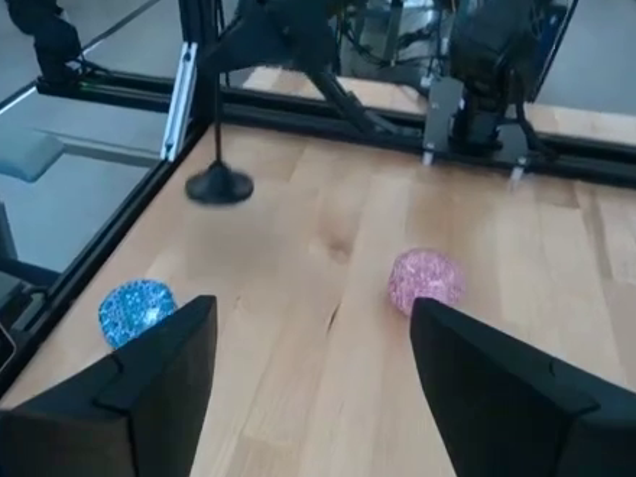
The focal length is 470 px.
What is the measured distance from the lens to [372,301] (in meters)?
0.437

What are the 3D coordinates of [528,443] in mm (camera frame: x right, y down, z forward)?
(30, 29, 69)

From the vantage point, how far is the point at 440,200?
55.4 centimetres

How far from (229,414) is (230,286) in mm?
126

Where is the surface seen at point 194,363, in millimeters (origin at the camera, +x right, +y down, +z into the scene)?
(-23, 23, 83)

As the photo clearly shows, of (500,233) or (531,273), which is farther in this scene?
(500,233)

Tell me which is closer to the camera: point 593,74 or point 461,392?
point 461,392

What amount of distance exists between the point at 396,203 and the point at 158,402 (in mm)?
496

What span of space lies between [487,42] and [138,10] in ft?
10.819

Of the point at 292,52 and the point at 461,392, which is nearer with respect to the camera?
the point at 461,392

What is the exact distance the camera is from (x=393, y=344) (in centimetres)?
40.5

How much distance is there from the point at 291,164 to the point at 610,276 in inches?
14.19

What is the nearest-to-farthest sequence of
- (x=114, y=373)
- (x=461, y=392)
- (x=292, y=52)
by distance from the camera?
(x=114, y=373) → (x=461, y=392) → (x=292, y=52)

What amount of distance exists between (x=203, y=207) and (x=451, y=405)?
461 millimetres

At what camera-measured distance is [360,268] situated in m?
0.467

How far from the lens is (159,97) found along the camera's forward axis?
0.660 metres

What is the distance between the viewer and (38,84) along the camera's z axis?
2.234 ft

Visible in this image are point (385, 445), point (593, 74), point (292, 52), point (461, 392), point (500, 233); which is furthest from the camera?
point (593, 74)

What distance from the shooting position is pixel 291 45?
0.371 metres

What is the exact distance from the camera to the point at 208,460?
322mm

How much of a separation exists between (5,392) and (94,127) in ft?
6.559

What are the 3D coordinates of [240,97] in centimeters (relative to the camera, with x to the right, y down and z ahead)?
(-11.2, -20.3, 66.7)

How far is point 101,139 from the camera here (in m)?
1.979
